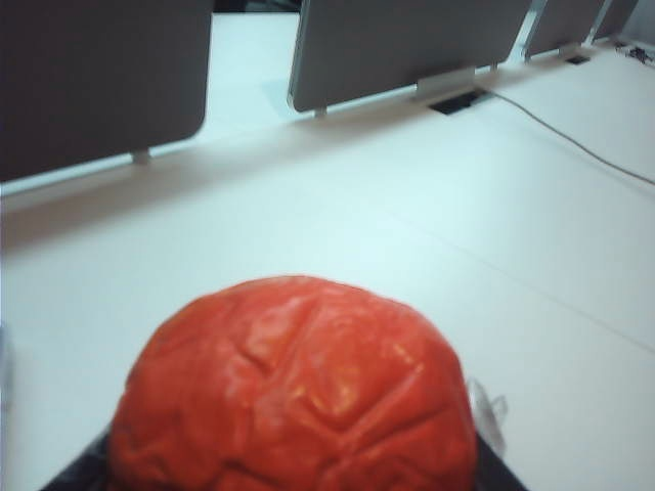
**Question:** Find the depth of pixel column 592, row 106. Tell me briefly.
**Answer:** I'd estimate 1452 millimetres.

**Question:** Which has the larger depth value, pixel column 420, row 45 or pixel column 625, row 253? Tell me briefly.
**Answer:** It's pixel column 420, row 45.

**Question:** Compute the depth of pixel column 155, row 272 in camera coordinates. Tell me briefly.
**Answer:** Estimated at 466 millimetres.

